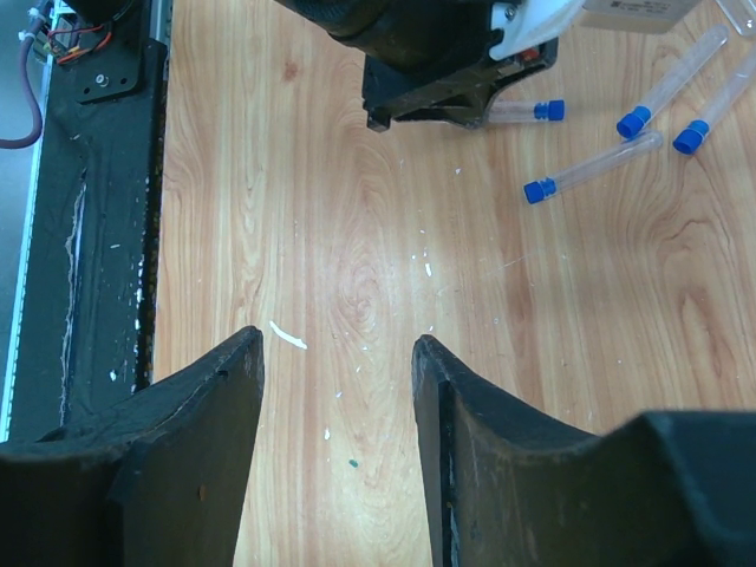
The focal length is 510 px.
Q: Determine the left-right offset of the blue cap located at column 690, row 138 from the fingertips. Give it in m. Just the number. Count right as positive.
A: 0.199
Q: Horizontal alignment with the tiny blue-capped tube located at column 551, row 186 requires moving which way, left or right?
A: right
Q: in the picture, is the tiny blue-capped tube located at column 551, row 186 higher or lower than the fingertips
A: Higher
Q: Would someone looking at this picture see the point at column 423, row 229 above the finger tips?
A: Yes
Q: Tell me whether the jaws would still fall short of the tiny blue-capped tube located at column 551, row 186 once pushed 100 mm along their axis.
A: Yes
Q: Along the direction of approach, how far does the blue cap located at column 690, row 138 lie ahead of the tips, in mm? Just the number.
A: 169
